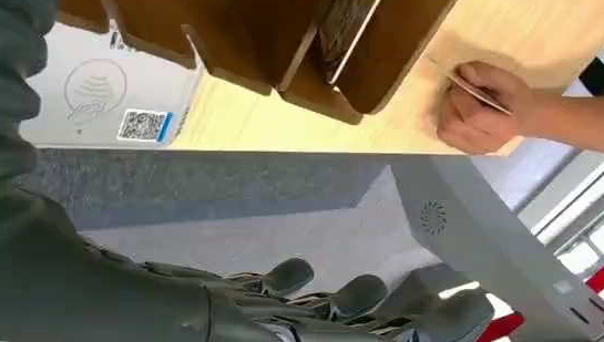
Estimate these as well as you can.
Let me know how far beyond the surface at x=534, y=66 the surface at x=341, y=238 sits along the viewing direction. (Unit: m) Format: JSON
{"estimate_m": 1.87}
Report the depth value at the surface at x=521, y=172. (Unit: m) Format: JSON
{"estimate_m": 2.62}
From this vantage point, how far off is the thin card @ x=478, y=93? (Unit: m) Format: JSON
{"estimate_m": 0.41}
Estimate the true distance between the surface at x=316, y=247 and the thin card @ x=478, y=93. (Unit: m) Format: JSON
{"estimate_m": 1.91}
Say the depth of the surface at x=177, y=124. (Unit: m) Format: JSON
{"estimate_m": 0.28}
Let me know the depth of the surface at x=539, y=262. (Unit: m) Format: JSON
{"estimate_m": 1.10}
